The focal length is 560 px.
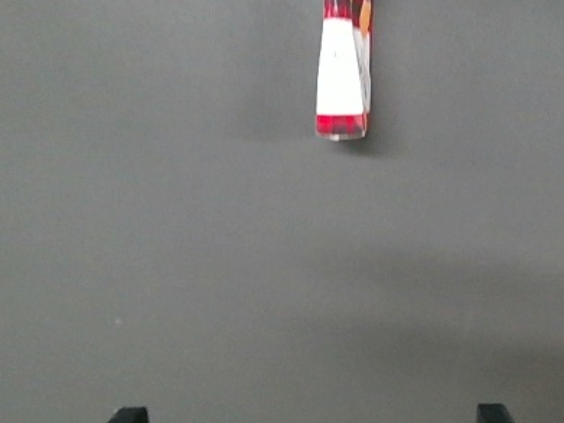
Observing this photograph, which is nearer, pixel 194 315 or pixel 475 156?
pixel 475 156

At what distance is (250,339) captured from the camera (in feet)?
2.046

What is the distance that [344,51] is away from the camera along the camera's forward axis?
0.445 meters

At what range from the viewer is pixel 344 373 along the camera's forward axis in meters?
0.614

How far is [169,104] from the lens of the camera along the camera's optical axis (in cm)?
58.5

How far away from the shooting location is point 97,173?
61.2 cm

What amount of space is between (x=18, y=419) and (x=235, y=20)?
52.1 centimetres

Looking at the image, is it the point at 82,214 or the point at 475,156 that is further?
the point at 82,214

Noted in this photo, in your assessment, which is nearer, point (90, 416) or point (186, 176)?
point (186, 176)

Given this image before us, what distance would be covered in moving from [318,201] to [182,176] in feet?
0.469

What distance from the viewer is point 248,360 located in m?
0.629

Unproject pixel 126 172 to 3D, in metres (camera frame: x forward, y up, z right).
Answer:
(0.606, 0.040, -0.160)

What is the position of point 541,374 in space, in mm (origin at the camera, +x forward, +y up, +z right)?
(579, -179, 285)

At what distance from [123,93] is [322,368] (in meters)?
0.358

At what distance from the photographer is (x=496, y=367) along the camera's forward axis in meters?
0.586

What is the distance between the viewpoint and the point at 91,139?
605 mm

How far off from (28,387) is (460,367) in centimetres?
49.7

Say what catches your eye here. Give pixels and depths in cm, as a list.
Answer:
- box (345,15): 44.0 cm
